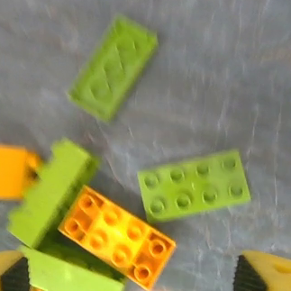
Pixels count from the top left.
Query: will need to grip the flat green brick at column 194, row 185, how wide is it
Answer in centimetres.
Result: About 3.2 cm, judging by the image.
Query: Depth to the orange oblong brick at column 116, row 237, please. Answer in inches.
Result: Estimated at 8.2 in.
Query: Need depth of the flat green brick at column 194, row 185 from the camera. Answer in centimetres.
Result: Somewhere near 21.4 cm.
